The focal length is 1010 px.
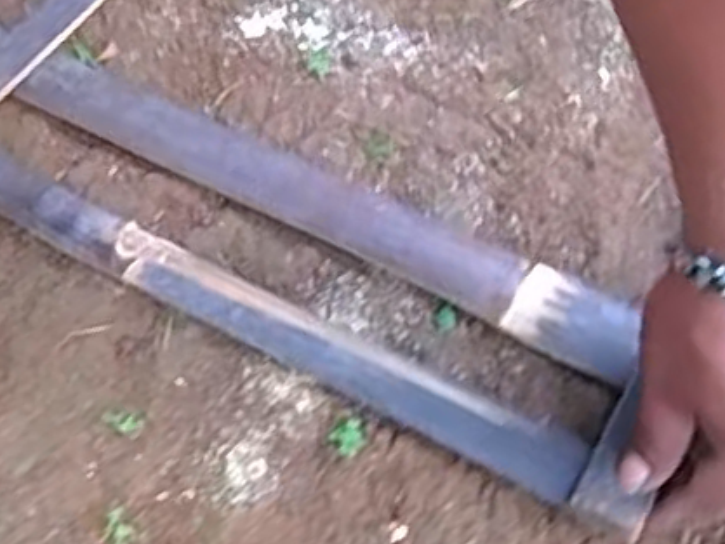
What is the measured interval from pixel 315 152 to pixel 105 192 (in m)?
0.12

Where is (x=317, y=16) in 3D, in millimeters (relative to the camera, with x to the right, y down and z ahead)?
(-31, -163, 640)

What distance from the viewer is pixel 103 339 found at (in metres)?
0.53

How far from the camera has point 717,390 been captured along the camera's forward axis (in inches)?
15.74

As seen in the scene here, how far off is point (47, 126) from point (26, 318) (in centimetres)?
13.1

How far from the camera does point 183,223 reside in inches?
22.15

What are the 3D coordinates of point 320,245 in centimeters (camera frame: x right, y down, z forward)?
(-2.4, -1.5, 54.8)

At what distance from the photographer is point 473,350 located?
1.704 ft

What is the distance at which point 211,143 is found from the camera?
0.57 meters

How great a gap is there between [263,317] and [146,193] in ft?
0.38

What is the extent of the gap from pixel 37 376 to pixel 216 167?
5.89 inches

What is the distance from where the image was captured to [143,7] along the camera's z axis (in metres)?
0.65

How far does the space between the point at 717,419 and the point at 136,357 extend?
28.3 cm

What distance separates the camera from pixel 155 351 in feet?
1.72

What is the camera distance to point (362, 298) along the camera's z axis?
1.754ft

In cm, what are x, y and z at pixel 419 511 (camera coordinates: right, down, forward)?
(2.5, 11.2, 47.8)

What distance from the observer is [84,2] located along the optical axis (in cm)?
63.0
